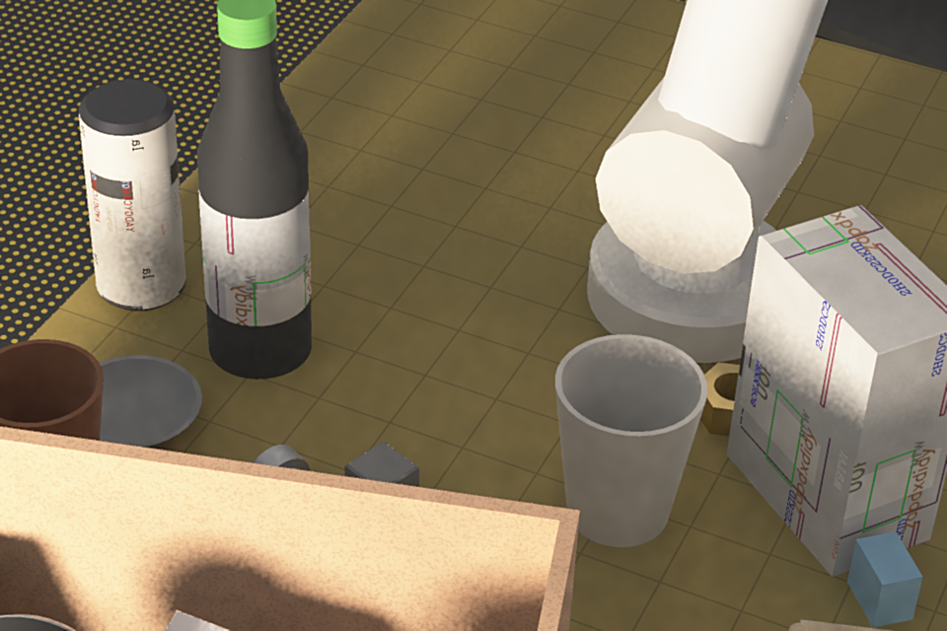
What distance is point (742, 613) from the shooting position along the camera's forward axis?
111.1 cm

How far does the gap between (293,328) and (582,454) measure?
20.9 cm

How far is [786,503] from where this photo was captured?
45.43 inches

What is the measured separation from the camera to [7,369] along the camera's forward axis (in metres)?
1.125

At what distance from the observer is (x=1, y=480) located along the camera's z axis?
96.3cm

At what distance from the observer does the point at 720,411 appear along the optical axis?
120.2cm

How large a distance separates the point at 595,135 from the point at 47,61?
1423 millimetres

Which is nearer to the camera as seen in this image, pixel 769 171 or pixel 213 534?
pixel 213 534

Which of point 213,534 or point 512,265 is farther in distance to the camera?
point 512,265

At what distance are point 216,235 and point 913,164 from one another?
0.496 m

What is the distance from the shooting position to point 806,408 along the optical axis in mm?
1107

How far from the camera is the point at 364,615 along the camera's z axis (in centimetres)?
97.9

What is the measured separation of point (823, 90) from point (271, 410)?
1.606 feet

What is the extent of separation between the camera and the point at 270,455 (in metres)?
1.145

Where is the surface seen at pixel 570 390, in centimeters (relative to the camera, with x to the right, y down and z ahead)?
(5.1, 3.9, 113.1)

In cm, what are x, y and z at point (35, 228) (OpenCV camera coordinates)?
(-49.5, -9.9, 244.3)

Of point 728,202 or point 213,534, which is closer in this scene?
point 213,534

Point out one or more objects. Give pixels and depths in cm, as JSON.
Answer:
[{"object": "bottle", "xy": [254, 206], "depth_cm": 115.8}, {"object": "can", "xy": [133, 193], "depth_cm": 122.0}]
